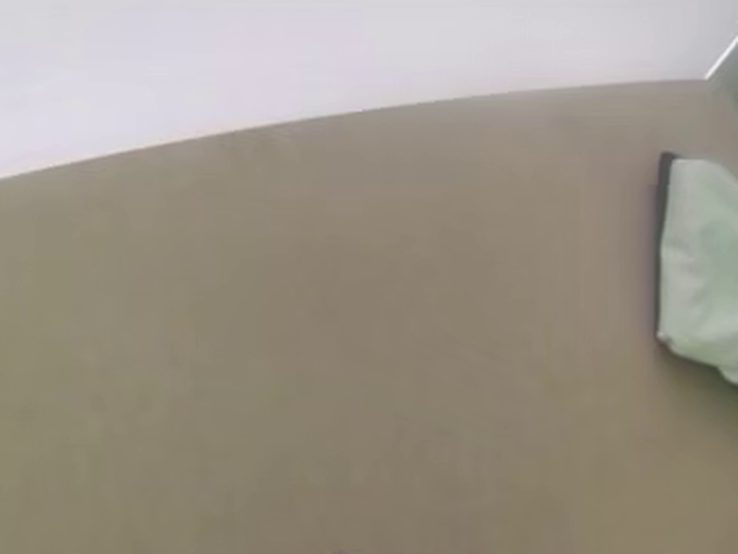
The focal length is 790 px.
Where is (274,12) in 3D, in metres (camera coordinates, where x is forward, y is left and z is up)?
(0.626, 0.066, 0.218)

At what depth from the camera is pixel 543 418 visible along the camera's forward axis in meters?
0.523

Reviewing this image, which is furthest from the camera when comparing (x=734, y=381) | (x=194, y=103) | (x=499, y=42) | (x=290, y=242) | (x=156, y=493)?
(x=499, y=42)

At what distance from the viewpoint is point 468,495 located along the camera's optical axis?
0.472 metres

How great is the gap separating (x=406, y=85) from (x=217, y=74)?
224 millimetres

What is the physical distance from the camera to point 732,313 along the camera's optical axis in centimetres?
58.5

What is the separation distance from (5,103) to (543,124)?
0.452 m

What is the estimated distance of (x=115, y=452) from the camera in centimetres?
40.4

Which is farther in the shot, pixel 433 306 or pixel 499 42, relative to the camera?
pixel 499 42

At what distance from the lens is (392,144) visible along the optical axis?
1.961 feet

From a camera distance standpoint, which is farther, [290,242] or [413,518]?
[290,242]

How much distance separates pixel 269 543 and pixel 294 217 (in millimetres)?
219

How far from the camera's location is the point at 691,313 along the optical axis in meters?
0.577

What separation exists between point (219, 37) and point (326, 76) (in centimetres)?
13.5

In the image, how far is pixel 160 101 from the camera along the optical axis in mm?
649

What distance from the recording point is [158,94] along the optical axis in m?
0.641

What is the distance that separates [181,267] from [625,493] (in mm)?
340

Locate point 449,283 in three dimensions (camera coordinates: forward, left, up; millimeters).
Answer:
(548, -57, -4)

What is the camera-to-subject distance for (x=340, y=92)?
761mm

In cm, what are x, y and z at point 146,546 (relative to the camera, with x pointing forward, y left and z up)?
(38.5, 11.3, -14.2)

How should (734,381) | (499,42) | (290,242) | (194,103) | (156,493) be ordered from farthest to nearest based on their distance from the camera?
(499,42) > (194,103) > (734,381) > (290,242) > (156,493)

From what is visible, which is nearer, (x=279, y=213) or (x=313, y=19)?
(x=279, y=213)

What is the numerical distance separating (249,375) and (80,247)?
0.429 ft
